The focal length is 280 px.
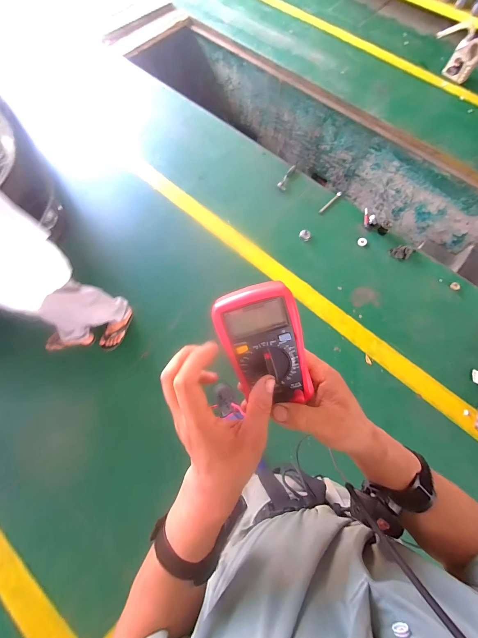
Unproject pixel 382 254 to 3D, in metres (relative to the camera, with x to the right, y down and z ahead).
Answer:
(0.898, -0.403, 1.746)

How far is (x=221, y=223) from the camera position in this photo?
1.824 meters

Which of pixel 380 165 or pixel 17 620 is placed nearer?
pixel 17 620

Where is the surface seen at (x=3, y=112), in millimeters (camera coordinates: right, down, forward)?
(-1030, -900, 1221)

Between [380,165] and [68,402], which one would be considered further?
[380,165]

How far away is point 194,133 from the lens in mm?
2101

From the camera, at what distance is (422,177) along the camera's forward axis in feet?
7.234

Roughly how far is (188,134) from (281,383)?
7.751 ft

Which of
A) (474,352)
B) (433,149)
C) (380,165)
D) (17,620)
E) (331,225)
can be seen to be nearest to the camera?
(17,620)

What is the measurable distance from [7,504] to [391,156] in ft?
10.944

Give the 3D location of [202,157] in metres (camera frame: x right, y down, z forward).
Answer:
(-0.266, -1.172, 2.026)

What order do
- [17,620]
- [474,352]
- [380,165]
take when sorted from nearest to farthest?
[17,620]
[474,352]
[380,165]

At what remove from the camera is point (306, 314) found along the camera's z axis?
161.2cm

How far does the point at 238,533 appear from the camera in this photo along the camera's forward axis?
0.452m

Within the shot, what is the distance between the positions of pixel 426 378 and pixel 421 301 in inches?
17.49

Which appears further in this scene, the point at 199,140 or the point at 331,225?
the point at 199,140

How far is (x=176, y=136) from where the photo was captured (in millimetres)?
2085

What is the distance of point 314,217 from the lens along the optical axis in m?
1.800

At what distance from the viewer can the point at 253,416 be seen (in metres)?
0.256

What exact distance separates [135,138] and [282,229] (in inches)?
49.64

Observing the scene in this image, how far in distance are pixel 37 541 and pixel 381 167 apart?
10.924ft

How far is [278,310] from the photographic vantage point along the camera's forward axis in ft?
0.846

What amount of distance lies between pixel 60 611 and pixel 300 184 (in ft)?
8.212
